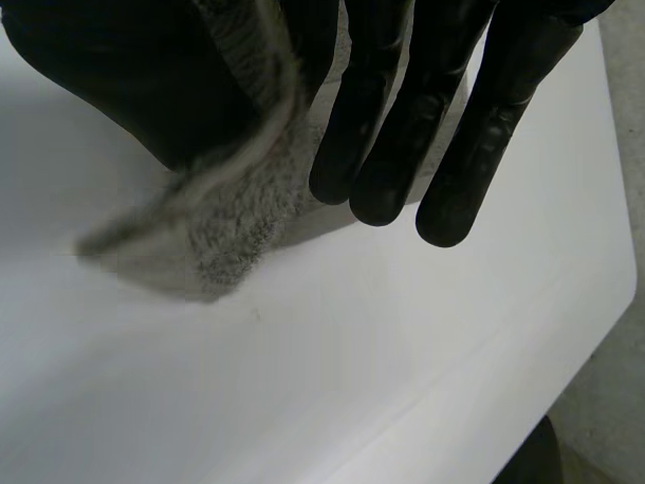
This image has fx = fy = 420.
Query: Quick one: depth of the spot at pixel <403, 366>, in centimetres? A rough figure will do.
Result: The camera is 33 cm from the spot at pixel <403, 366>.
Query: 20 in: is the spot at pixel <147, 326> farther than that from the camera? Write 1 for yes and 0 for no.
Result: 0
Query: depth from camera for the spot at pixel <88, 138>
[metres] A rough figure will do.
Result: Roughly 0.20 m from the viewpoint.
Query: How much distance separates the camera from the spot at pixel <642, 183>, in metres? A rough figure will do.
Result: Roughly 0.62 m from the viewpoint.
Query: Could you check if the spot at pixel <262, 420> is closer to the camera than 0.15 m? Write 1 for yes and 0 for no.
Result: 0
